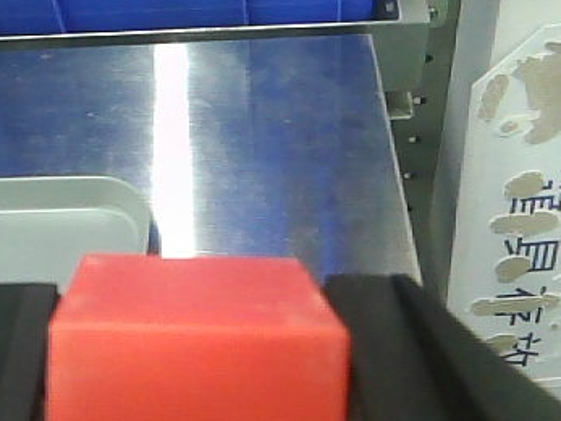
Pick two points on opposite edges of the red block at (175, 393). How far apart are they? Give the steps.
Real size ≈ 3.4 cm
Edge pixels: (46, 393), (348, 393)
Size in pixels = 348 − 46 = 302 px
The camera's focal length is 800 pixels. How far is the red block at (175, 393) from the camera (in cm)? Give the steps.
Depth = focal length × real size ÷ size in pixels = 800 × 3.4 ÷ 302 = 9.0 cm
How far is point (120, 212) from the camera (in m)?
0.427
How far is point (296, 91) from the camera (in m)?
0.484
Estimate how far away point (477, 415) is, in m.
0.079
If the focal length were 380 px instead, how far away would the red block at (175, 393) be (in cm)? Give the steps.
Depth = focal length × real size ÷ size in pixels = 380 × 3.4 ÷ 302 = 4.3 cm
